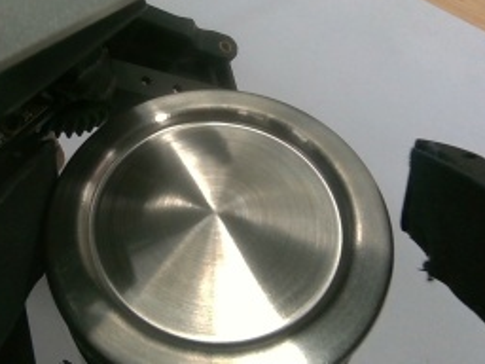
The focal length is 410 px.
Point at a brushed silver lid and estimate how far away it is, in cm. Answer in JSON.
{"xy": [220, 251], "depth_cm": 7.6}
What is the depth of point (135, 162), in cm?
8.4
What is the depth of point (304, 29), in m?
0.363
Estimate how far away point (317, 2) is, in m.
0.388
